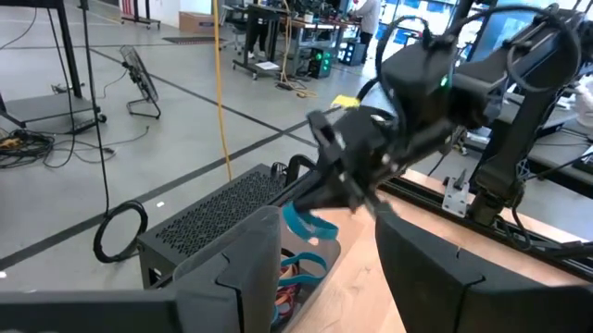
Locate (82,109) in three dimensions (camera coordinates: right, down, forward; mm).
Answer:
(-1729, -481, 2377)

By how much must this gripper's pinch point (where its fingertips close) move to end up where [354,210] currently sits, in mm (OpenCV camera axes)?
(55, 29, 241)

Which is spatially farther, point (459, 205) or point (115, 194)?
point (115, 194)

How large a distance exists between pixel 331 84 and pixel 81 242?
4210 mm

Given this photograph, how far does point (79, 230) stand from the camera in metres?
1.505

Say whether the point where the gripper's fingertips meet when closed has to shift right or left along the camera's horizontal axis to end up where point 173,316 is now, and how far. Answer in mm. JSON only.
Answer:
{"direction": "left", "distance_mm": 25}

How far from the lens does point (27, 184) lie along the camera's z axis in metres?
1.715

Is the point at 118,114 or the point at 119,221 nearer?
the point at 119,221

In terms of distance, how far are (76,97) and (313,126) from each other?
2.920 meters

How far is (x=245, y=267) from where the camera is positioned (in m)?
0.066

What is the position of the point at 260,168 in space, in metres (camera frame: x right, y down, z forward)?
(-0.154, -0.003, 1.214)

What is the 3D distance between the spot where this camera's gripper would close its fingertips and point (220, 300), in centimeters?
6.4

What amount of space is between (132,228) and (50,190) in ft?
2.010

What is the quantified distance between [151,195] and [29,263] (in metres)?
0.656

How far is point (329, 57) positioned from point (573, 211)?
387.7 cm

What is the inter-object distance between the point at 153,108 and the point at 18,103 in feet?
3.176

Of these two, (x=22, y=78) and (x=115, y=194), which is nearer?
(x=115, y=194)

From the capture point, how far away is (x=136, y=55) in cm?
259.8

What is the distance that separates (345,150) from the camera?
0.328 m

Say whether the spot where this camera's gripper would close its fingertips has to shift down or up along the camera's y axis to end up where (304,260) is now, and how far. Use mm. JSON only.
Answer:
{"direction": "down", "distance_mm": 119}

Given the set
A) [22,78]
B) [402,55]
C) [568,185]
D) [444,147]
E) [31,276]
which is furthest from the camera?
[22,78]

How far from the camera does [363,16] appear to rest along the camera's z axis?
501.1cm

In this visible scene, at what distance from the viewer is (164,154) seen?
2.279 metres

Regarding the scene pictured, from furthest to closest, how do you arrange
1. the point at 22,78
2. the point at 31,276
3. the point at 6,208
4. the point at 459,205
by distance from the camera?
the point at 22,78
the point at 6,208
the point at 31,276
the point at 459,205

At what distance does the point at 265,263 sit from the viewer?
0.254 feet

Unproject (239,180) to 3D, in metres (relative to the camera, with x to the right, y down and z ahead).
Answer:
(-0.221, 0.042, 1.119)

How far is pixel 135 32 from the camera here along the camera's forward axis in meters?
5.465
